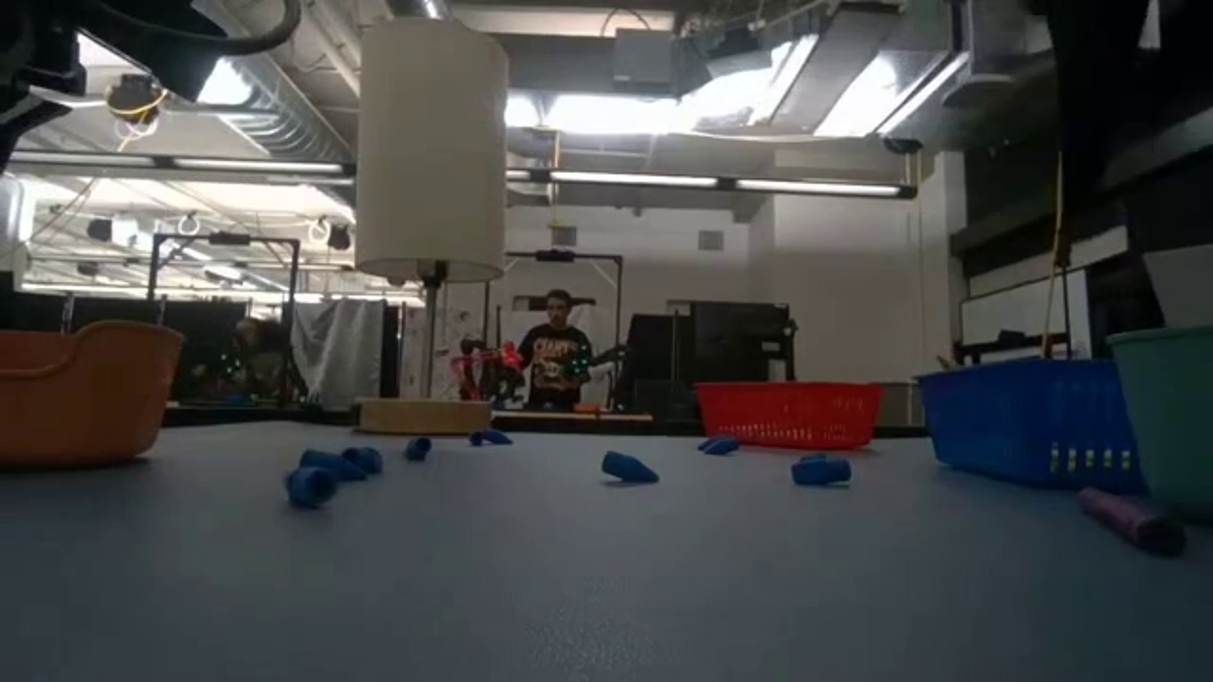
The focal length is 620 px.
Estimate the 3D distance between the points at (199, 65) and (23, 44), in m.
0.078
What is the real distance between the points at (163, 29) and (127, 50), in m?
0.016
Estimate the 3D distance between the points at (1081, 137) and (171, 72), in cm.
32.0
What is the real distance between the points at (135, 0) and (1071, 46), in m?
0.319
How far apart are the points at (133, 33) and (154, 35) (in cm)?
0.7
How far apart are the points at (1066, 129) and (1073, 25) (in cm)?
2.7
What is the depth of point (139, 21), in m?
0.240
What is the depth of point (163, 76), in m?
0.249
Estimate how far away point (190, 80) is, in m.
0.255
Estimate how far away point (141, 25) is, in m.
0.240
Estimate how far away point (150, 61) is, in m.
0.245
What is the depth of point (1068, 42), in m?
0.168
